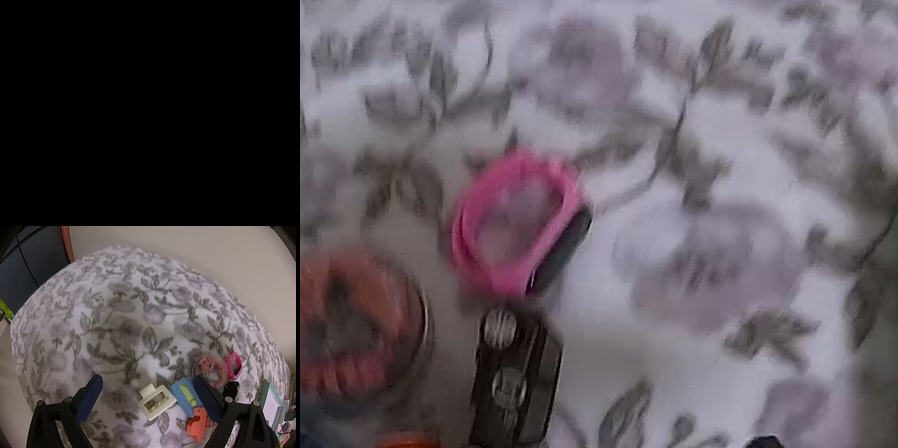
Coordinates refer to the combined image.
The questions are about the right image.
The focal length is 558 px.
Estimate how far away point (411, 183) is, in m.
0.254
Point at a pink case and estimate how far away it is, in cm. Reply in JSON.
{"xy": [516, 224], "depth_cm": 23.2}
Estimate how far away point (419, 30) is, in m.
0.311
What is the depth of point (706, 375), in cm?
18.9
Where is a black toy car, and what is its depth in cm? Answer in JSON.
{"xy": [511, 395], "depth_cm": 17.1}
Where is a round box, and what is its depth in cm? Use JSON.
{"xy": [344, 337], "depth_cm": 19.5}
